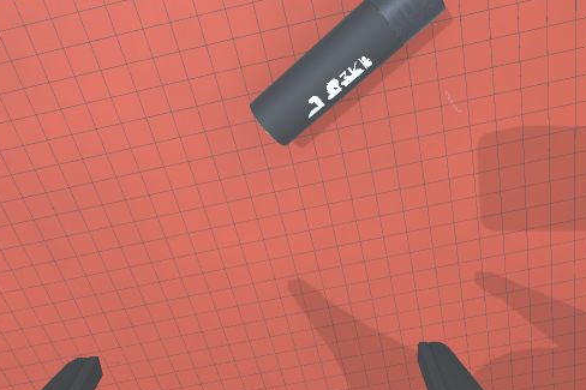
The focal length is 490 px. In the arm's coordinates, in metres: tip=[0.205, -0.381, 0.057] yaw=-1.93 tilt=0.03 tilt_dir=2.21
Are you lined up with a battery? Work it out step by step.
Battery: pixel (348, 53)
Going straight down, the gripper lands at: (280, 193)
Offset right in the picture ≈ 0.025 m
Offset up in the picture ≈ 0.051 m
Picture right, in the arm's axes = (cos(yaw), sin(yaw)) = (cos(-1.93), sin(-1.93)) = (-0.352, -0.936)
Picture up, in the arm's axes = (-sin(yaw), cos(yaw)) = (0.936, -0.352)
Move = offset right × picture right + offset up × picture up = 0.025 × (-0.352, -0.936) + 0.051 × (0.936, -0.352) = (0.039, -0.041) m
Target = tip + move = (0.205, -0.381) + (0.039, -0.041) = (0.244, -0.422) m
Length of the move = √(0.039² + (-0.041)²) = 0.057 m
Lined up (within 0.02 m)? 0.057 ≥ 0.02, so no
